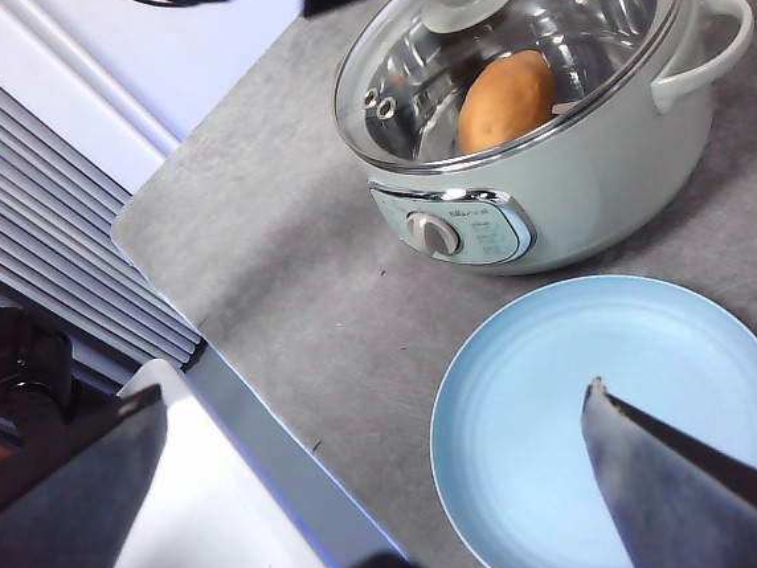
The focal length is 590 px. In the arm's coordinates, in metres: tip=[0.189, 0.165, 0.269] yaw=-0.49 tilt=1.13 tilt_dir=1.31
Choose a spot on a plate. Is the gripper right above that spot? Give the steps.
Plate: pixel (526, 420)
Spot straight below the gripper: below the picture
Gap right in the picture ~ -0.011 m
Gap up in the picture ~ 0.116 m
Picture right, in the arm's axes = (cos(yaw), sin(yaw)) = (cos(-0.49), sin(-0.49)) = (0.882, -0.471)
Picture up, in the arm's axes = (-sin(yaw), cos(yaw)) = (0.471, 0.882)
Move = gap right * picture right + gap up * picture up = -0.011 * (0.882, -0.471) + 0.116 * (0.471, 0.882) = (0.045, 0.107) m
Goal = tip + move = (0.189, 0.165) + (0.045, 0.107) = (0.234, 0.272) m
Length of the move = sqrt(0.045**2 + 0.107**2) = 0.116 m
Lined up (within 0.02 m)? 0.116 >= 0.02, so no
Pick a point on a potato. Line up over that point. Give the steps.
Potato: pixel (507, 101)
Spot straight below the gripper: below the picture
Gap right in the picture ~ 0.033 m
Gap up in the picture ~ 0.291 m
Picture right, in the arm's axes = (cos(yaw), sin(yaw)) = (cos(-0.49), sin(-0.49)) = (0.882, -0.471)
Picture up, in the arm's axes = (-sin(yaw), cos(yaw)) = (0.471, 0.882)
Move = gap right * picture right + gap up * picture up = 0.033 * (0.882, -0.471) + 0.291 * (0.471, 0.882) = (0.166, 0.241) m
Goal = tip + move = (0.189, 0.165) + (0.166, 0.241) = (0.355, 0.406) m
Length of the move = sqrt(0.166**2 + 0.241**2) = 0.293 m
Lined up already (within 0.02 m)? 0.293 >= 0.02, so no
